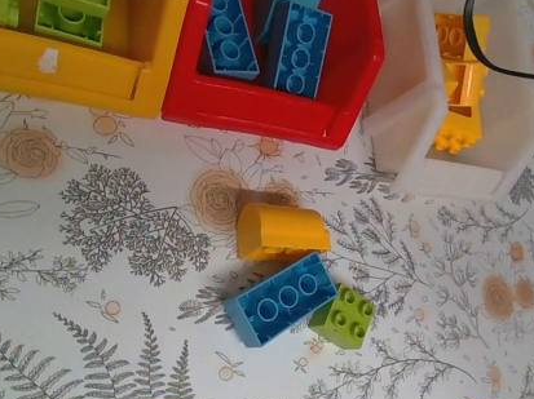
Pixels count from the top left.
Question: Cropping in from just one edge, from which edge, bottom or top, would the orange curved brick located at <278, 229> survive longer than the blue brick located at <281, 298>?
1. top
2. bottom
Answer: 2

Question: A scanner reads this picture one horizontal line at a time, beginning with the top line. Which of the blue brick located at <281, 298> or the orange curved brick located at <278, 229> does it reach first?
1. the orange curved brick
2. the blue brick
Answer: 1

